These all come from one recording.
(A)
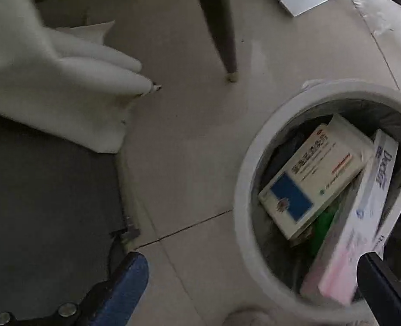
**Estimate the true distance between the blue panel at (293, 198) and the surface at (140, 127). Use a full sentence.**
The direct distance between the blue panel at (293, 198) and the surface at (140, 127) works out to 0.350 meters.

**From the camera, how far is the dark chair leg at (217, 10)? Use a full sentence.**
The camera sees the dark chair leg at (217, 10) at a depth of 0.232 meters.

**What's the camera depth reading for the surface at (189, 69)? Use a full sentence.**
The picture puts the surface at (189, 69) at a depth of 0.504 meters.

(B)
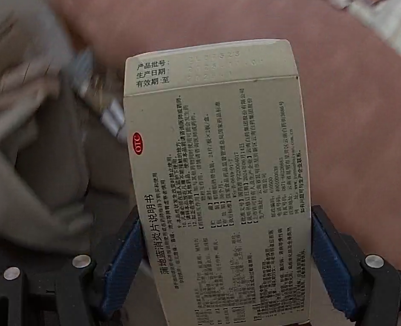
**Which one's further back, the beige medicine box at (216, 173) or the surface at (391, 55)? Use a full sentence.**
Depth comparison of the beige medicine box at (216, 173) and the surface at (391, 55): the farther is the surface at (391, 55).

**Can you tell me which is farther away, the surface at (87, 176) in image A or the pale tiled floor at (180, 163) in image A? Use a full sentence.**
Checking the surface at (87, 176) in image A against the pale tiled floor at (180, 163) in image A, the farther from the camera turns out to be the pale tiled floor at (180, 163) in image A.

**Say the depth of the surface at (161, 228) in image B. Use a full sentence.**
The camera sees the surface at (161, 228) in image B at a depth of 0.101 meters.

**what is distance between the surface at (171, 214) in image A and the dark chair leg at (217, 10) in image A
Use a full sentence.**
Between the surface at (171, 214) in image A and the dark chair leg at (217, 10) in image A, the distance is 0.383 meters.

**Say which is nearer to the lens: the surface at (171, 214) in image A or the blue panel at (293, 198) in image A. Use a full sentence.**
Between the surface at (171, 214) in image A and the blue panel at (293, 198) in image A, the one closer to the camera is the blue panel at (293, 198) in image A.

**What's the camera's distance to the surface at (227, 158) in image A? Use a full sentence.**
The surface at (227, 158) in image A is at a depth of 0.494 meters.

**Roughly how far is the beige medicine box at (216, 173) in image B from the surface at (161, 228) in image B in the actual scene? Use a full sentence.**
A straight line from the beige medicine box at (216, 173) in image B to the surface at (161, 228) in image B would be 0.031 meters long.

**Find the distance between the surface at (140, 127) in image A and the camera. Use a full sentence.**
The picture puts the surface at (140, 127) in image A at a depth of 0.523 meters.

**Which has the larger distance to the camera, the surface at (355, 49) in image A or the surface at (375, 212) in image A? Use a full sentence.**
Between the surface at (375, 212) in image A and the surface at (355, 49) in image A, the one that lies farther from the camera is the surface at (355, 49) in image A.

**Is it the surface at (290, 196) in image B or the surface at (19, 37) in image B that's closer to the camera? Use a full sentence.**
In the depth comparison of the surface at (290, 196) in image B and the surface at (19, 37) in image B, the closer one is the surface at (290, 196) in image B.

